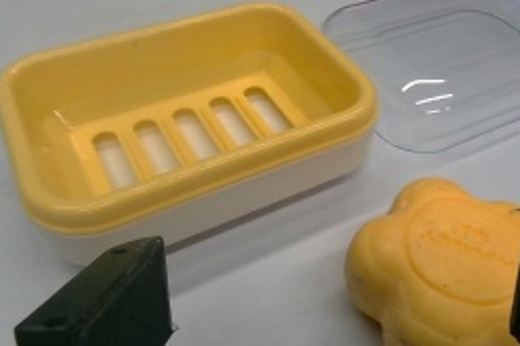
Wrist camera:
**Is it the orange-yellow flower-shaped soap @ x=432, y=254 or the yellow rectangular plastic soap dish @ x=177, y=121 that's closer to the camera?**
orange-yellow flower-shaped soap

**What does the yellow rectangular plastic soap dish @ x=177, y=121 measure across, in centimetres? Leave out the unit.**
12.5

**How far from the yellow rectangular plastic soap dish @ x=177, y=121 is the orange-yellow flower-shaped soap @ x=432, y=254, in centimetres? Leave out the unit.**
13.0

